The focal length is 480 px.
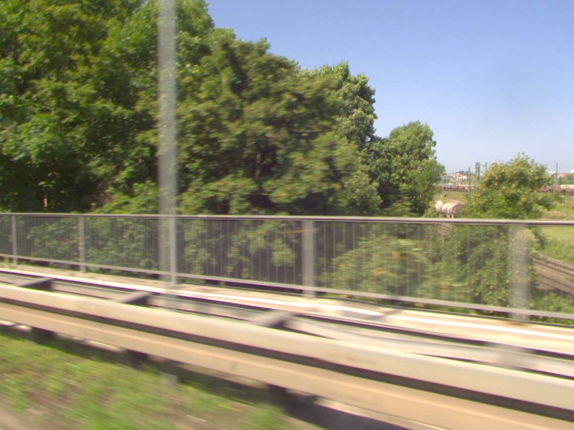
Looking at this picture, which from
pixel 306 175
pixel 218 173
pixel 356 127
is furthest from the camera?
pixel 356 127

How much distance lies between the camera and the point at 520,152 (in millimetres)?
33578

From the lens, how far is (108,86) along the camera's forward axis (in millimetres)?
13420

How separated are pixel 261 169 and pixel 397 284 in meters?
7.90

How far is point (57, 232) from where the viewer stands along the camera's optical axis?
9060mm

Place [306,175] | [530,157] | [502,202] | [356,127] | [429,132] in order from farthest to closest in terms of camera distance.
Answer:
[429,132]
[356,127]
[530,157]
[502,202]
[306,175]

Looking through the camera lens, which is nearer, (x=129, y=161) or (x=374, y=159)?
(x=129, y=161)

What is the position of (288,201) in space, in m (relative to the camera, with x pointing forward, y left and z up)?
(10.18, -0.05, 0.29)

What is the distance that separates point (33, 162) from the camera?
11314 mm

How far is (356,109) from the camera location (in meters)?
45.4

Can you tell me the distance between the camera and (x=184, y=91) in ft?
41.2

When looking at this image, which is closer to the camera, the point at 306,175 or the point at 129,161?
the point at 306,175

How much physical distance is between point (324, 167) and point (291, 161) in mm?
1086

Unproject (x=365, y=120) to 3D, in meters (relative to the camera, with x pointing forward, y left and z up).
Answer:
(43.82, -7.22, 8.32)

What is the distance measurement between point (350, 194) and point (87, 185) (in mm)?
13000

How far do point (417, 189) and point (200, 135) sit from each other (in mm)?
49602

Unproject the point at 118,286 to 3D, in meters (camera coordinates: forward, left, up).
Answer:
(7.46, 2.54, -1.04)

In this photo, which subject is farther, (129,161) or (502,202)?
(502,202)

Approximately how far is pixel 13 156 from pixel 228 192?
203 inches

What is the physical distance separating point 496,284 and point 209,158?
2229 cm

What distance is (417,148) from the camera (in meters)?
61.7

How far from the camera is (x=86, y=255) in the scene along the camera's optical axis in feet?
28.4

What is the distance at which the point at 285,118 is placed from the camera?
11753 millimetres
